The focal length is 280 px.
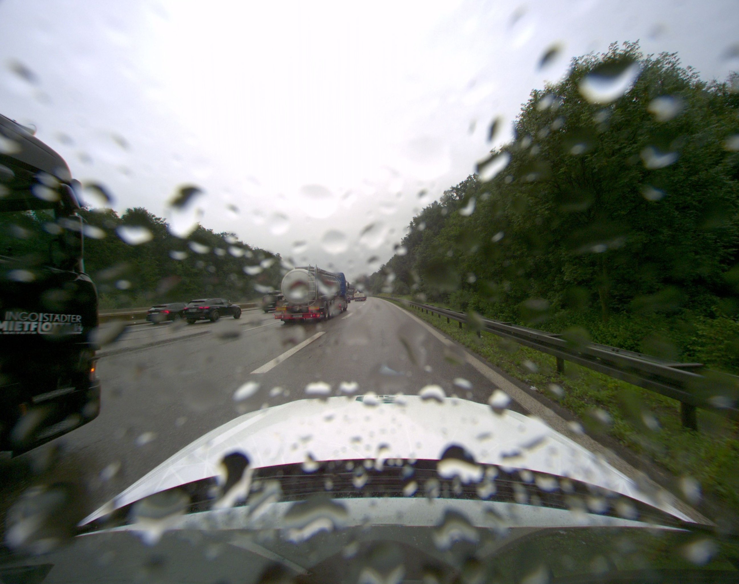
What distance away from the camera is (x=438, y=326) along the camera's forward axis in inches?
448

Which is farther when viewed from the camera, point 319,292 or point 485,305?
point 485,305

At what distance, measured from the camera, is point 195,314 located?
684 inches

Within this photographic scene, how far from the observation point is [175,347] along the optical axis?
8661mm

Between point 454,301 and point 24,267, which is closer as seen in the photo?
point 24,267

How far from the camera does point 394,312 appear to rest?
21481 millimetres

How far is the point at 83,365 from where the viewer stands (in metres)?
2.84

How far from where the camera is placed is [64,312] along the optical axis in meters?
2.63

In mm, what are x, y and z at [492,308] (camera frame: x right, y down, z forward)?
(8056, 1215, 18861)

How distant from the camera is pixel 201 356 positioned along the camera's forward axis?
726cm

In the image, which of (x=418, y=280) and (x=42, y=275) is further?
(x=418, y=280)

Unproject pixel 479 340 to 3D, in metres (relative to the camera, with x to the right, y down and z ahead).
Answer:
(2.92, 1.39, 7.70)

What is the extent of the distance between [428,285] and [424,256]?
795cm

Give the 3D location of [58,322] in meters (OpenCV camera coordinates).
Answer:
(-3.01, 0.30, 2.63)

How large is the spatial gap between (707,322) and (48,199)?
47.2 ft

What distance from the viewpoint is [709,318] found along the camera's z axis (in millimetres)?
7032

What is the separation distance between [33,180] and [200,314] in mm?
17284

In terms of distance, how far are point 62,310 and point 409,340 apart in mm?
7486

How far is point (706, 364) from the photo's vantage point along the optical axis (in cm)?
671

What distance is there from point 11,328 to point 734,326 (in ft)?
40.8

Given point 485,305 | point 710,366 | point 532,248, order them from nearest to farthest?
point 710,366
point 532,248
point 485,305

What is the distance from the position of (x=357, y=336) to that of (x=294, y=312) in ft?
20.0

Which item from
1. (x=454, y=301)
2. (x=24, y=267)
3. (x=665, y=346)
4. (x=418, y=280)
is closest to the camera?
(x=24, y=267)
